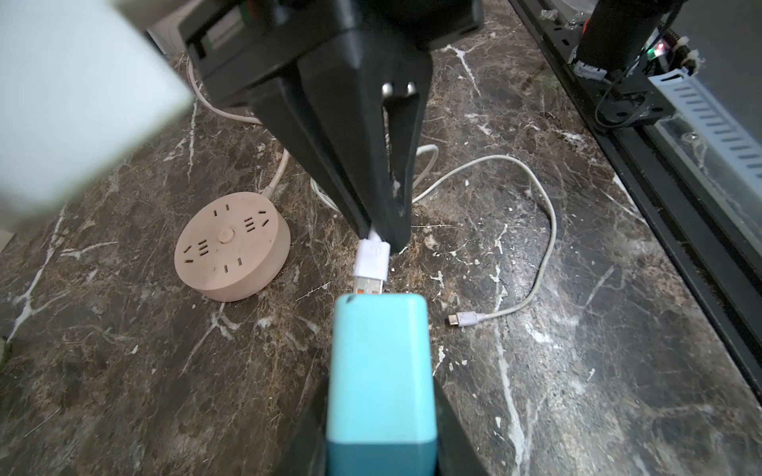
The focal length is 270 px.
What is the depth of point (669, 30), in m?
0.332
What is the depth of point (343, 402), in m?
0.064
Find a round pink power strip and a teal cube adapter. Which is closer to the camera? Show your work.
Round pink power strip: pixel (232, 245), depth: about 24.5 cm
Teal cube adapter: pixel (381, 362), depth: about 6.6 cm
Compare the depths: 6.6 < 24.5
Answer: teal cube adapter
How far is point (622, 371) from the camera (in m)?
0.186
